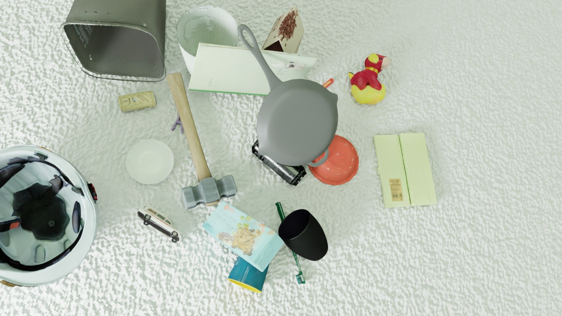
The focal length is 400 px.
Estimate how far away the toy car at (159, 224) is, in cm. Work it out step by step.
Opposite edges: (138, 210), (180, 236)
Physical span ≈ 10.8 cm
Span in the image = √((180 - 138)² + (236 - 210)²) = 49 px
Depth = focal length · physical span / span in the image = 400 · 10.8 / 49 = 88.2 cm
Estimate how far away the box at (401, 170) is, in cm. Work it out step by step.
Opposite edges: (401, 133), (413, 206)
Physical span ≈ 18.2 cm
Span in the image = √((413 - 401)² + (206 - 133)²) = 74 px
Depth = focal length · physical span / span in the image = 400 · 18.2 / 74 = 98.4 cm
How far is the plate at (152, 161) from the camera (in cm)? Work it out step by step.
Opposite edges: (125, 161), (174, 161)
Physical span ≈ 11.0 cm
Span in the image = 174 - 125 = 49 px
Depth = focal length · physical span / span in the image = 400 · 11.0 / 49 = 89.8 cm
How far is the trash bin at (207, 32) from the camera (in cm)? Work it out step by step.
Opposite edges: (181, 52), (234, 19)
Physical span ≈ 14.5 cm
Span in the image = √((234 - 181)² + (52 - 19)²) = 62 px
Depth = focal length · physical span / span in the image = 400 · 14.5 / 62 = 93.5 cm
